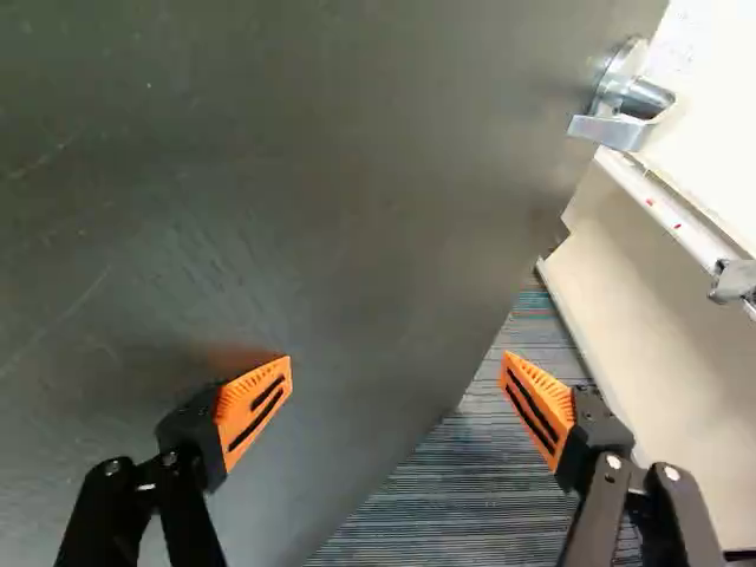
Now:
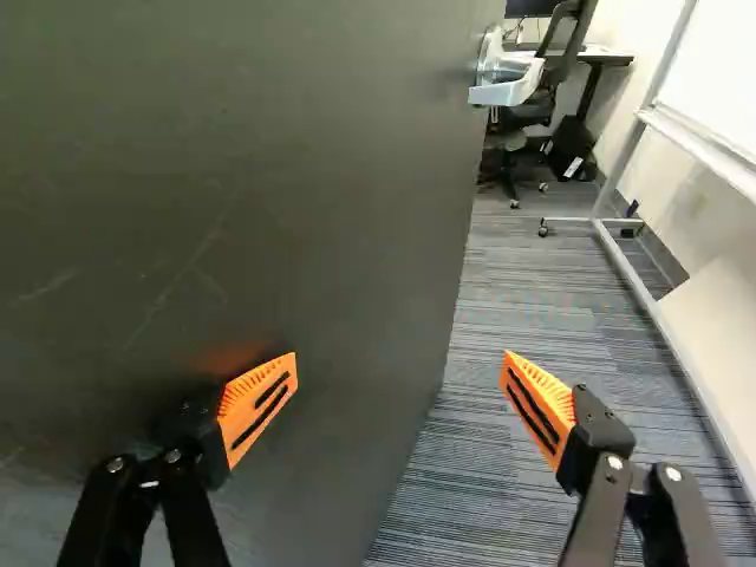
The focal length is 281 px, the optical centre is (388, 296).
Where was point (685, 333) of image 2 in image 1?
[565, 282]
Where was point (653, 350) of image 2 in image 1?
[542, 298]
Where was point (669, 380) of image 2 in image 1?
[552, 322]
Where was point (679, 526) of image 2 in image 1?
on the gripper
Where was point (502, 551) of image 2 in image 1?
[413, 469]
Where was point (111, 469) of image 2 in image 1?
on the gripper
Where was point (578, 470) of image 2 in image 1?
on the gripper
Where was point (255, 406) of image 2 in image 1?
on the gripper
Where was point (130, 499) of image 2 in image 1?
on the gripper
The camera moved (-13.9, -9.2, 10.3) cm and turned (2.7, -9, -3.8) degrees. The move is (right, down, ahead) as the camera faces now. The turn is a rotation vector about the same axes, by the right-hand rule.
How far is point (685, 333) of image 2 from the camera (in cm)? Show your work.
In image 1: (565, 282)
Lens distortion: too large to triangulate
Depth ≈ 110.3 cm
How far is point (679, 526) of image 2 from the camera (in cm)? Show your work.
In image 1: it moves with the camera, so can't triangulate
Depth ≈ 7.9 cm
